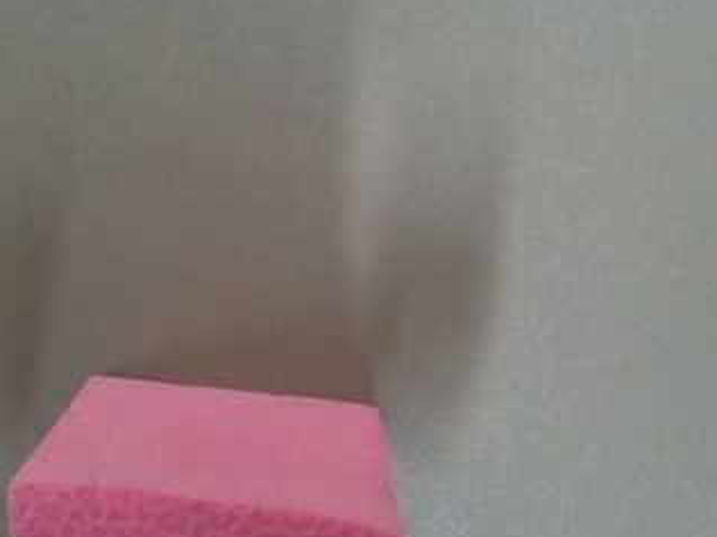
The distance of the surface at (89, 483) from the surface at (250, 313) is about six centimetres.
Of the surface at (416, 402) and the surface at (89, 483), the camera is closer to the surface at (89, 483).
From the viewpoint of this photo, the surface at (584, 162) is eighteen centimetres away.
The segment joining the surface at (584, 162) and the surface at (398, 214) has a length of four centimetres.
The actual distance between the surface at (391, 28) and the surface at (416, 402) is close to seven centimetres.
